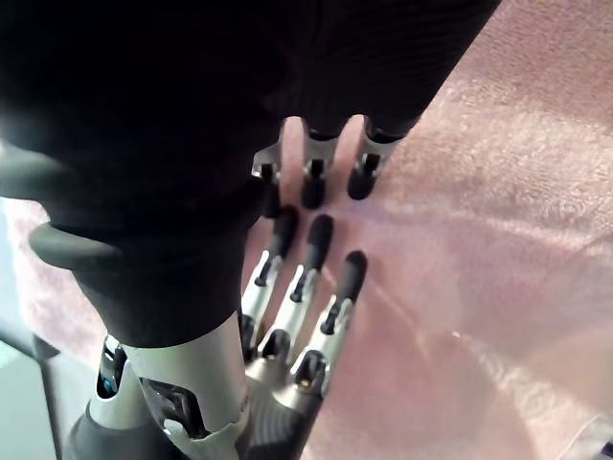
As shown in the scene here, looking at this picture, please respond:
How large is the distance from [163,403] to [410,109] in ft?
0.362

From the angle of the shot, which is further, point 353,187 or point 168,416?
point 353,187

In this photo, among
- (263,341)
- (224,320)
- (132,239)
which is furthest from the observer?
(263,341)

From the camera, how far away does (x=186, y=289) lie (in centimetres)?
6.7

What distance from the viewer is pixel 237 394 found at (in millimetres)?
98

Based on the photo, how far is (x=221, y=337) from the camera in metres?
0.078

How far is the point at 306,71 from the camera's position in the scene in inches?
2.65

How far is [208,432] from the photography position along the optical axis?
9.5 cm

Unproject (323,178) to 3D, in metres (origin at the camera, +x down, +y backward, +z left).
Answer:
(-0.037, -0.171, -0.015)

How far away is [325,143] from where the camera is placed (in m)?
0.135

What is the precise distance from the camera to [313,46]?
63 mm

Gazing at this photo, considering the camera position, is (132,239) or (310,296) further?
(310,296)

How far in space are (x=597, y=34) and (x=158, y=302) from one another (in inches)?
8.91

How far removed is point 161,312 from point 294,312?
0.101 meters

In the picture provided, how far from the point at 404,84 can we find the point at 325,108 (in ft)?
0.072

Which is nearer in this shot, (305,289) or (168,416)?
(168,416)

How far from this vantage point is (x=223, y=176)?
6.2 cm

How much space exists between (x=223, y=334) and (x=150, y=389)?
1.02 inches

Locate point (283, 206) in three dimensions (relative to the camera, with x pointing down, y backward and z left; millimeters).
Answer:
(-23, -188, 10)

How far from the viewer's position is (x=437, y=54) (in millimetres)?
69

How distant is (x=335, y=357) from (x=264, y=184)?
107mm

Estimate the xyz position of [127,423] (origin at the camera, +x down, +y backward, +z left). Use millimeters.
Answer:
(71, -114, 67)

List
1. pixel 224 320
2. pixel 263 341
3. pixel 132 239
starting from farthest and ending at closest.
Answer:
pixel 263 341, pixel 224 320, pixel 132 239
